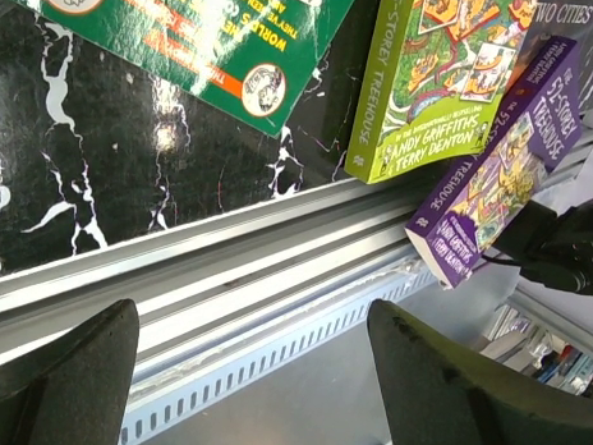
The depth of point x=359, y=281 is 44.2 centimetres.
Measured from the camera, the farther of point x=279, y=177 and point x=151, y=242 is point x=279, y=177.
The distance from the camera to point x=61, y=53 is 18.0 centimetres.
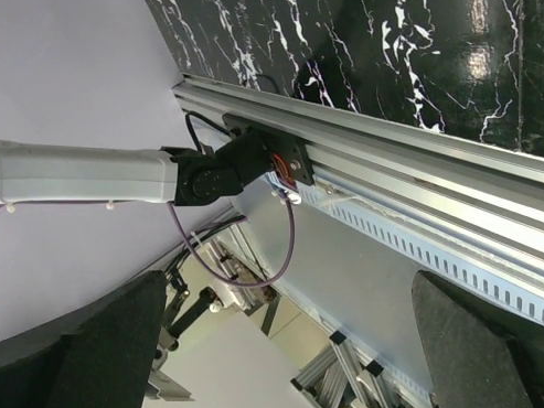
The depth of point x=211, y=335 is 286.7 centimetres.
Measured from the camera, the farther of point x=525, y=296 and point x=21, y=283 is point x=21, y=283.
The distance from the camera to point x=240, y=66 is 54.1 centimetres.
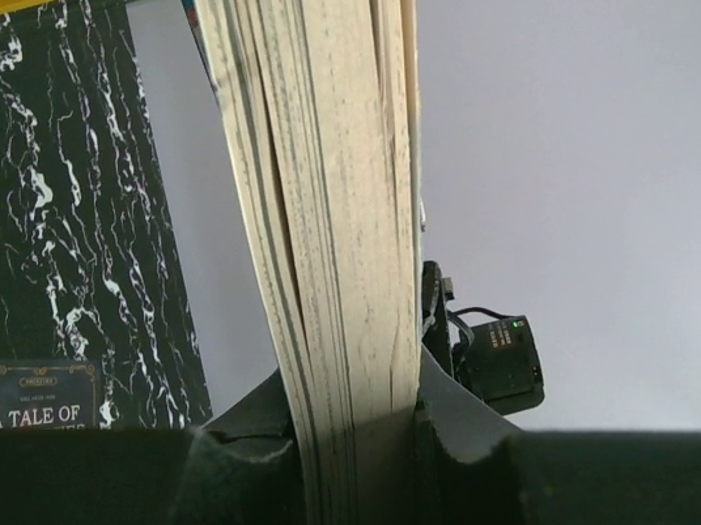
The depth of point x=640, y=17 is 71.8 centimetres.
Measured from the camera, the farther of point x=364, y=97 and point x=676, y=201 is point x=676, y=201.
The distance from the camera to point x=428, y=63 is 76.1 centimetres.
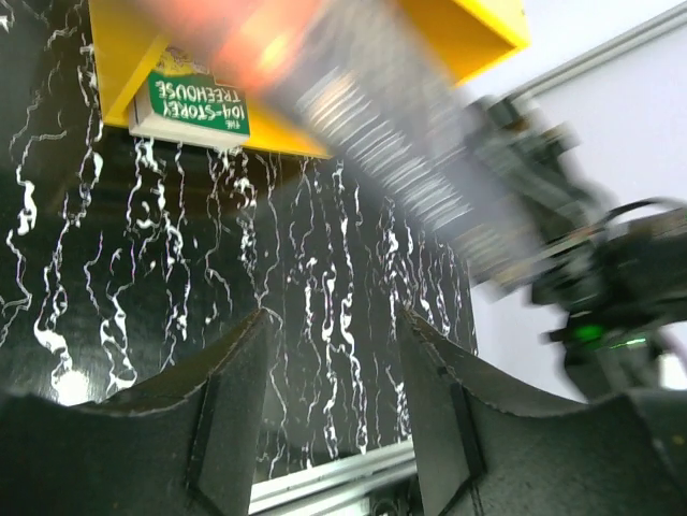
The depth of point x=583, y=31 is 78.2 centimetres.
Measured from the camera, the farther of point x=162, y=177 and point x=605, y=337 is point x=162, y=177.
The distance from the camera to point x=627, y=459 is 3.8 centimetres.
